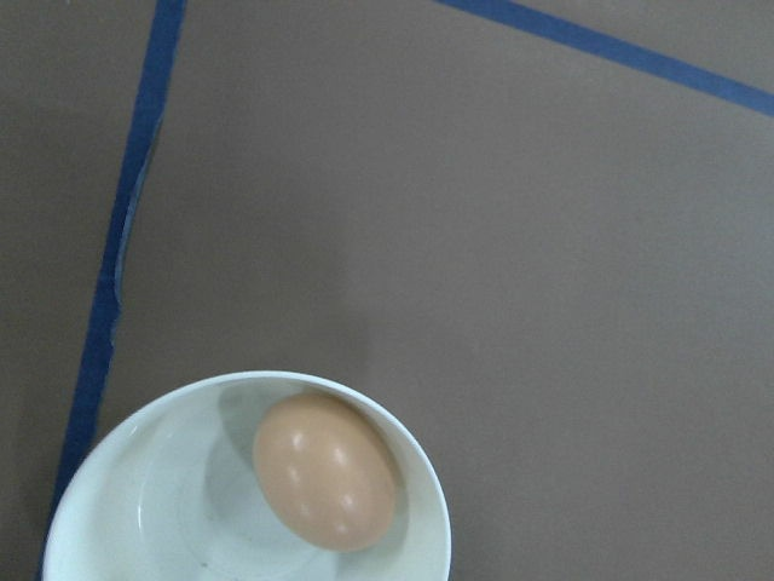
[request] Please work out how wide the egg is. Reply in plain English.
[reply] Approximately 4 centimeters.
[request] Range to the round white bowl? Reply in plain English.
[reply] Close to 20 centimeters.
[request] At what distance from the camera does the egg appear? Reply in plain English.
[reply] Looks like 18 centimeters.
